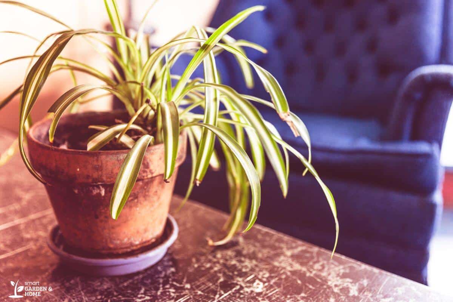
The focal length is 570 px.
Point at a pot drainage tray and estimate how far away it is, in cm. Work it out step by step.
Position in the image: (115, 260)
Edges: (55, 253), (172, 243)
Apparent size = √((172 − 55)² + (253 − 243)²) = 117 px
True size ≈ 12.6 cm
Distance = focal length × true size ÷ apparent size = 570 × 12.6 ÷ 117 = 61.4 cm
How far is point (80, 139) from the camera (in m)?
0.661
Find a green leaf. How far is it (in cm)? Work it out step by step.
Position in the image: (208, 113)
Edges: (197, 184), (205, 33)
Apparent size = √((205 − 197)² + (184 − 33)²) = 151 px
True size ≈ 15.3 cm
Distance = focal length × true size ÷ apparent size = 570 × 15.3 ÷ 151 = 57.8 cm
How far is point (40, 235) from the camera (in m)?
0.704
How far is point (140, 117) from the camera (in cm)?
62.6
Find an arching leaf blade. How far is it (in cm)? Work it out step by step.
Position in the image: (244, 165)
Edges: (206, 124), (256, 218)
Apparent size = √((256 − 206)² + (218 − 124)²) = 106 px
True size ≈ 10.0 cm
Distance = focal length × true size ÷ apparent size = 570 × 10.0 ÷ 106 = 53.8 cm
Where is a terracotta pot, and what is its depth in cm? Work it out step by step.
Position in the image: (95, 187)
Edges: (30, 130), (161, 235)
Apparent size = √((161 − 30)² + (235 − 130)²) = 168 px
True size ≈ 17.2 cm
Distance = focal length × true size ÷ apparent size = 570 × 17.2 ÷ 168 = 58.4 cm
